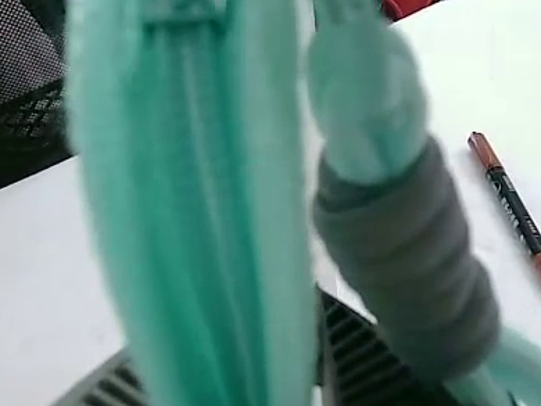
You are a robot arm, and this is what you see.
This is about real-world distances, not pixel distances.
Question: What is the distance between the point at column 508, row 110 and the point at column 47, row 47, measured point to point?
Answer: Around 52.3 centimetres.

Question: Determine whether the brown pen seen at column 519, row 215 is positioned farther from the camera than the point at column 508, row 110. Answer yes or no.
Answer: No.

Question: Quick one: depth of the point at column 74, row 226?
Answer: Around 38.3 centimetres.

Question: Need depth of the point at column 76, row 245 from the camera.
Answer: Around 36.6 centimetres.

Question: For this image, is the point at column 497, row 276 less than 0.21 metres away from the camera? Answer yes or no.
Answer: No.

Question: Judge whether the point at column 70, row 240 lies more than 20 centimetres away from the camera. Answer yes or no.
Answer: Yes.

